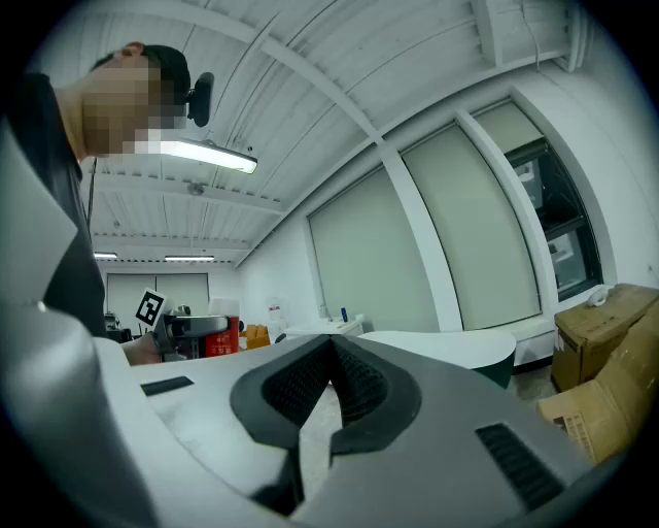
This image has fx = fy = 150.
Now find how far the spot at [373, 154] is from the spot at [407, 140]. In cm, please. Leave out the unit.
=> 42.6
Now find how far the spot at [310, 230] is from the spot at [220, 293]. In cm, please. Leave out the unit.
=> 418.8
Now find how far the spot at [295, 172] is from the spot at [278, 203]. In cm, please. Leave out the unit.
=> 73.6
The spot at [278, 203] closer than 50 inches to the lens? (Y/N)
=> N
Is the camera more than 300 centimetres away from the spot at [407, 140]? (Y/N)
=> N
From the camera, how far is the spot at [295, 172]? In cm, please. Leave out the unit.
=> 201.1
